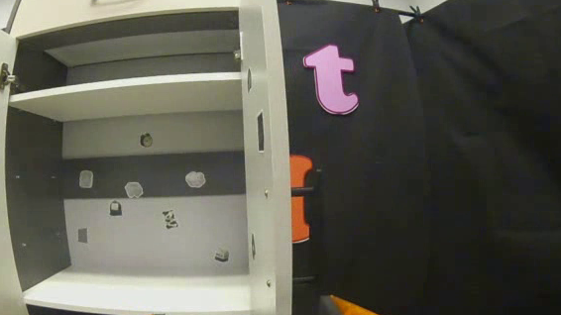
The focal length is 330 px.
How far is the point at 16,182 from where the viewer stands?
18.93 inches

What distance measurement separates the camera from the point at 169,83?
19.46 inches

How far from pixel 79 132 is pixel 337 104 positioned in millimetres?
790

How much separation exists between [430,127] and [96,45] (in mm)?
1121

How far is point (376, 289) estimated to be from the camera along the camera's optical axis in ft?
3.228

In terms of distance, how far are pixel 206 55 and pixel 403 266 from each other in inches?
39.21

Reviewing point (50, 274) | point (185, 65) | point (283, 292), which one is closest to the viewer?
point (283, 292)

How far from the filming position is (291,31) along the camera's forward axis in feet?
3.407

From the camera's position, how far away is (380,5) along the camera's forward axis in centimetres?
117.7

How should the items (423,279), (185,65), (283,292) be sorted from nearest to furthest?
(283,292)
(185,65)
(423,279)

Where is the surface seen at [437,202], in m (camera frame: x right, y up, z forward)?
(0.588, -0.176, 1.067)

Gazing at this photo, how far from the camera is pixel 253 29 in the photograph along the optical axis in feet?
1.080

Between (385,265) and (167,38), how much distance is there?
1012mm

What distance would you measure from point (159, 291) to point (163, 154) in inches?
15.06

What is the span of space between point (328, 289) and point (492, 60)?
1093mm

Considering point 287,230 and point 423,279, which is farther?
point 423,279

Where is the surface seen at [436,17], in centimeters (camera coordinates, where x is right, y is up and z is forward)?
(70.2, 69.6, 114.6)

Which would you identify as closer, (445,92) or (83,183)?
(83,183)

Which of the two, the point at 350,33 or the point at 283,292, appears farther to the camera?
the point at 350,33

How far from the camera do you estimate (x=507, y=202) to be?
853 mm

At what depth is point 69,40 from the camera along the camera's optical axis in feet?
1.685

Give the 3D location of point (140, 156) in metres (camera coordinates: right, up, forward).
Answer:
(-0.352, 0.008, 0.745)

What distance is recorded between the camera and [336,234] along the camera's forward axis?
0.980m
